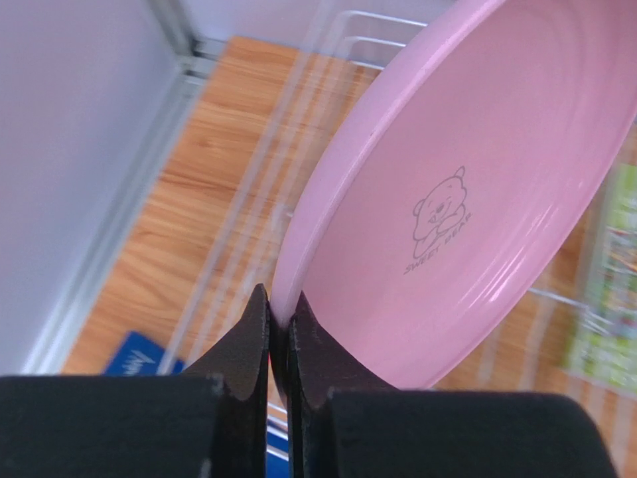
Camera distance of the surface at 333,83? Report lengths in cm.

49.3 centimeters

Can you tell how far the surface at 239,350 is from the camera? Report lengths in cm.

8.8 centimeters

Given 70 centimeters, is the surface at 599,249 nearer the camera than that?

yes

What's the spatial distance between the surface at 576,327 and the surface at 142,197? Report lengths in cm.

45.2 centimeters

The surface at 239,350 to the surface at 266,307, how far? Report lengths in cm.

3.1 centimeters

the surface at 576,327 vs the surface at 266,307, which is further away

the surface at 576,327

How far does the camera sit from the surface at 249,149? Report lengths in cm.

47.6 centimeters

